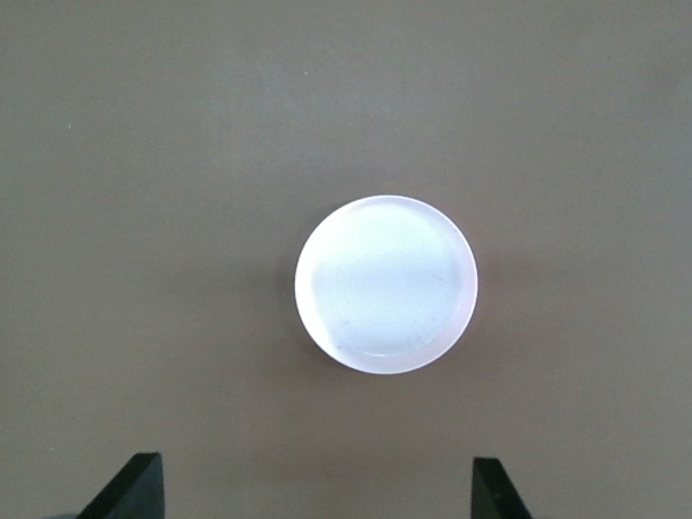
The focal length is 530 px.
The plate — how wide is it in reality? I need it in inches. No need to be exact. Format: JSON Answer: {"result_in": 7}
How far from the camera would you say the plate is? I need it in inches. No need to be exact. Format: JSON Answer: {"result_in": 21}
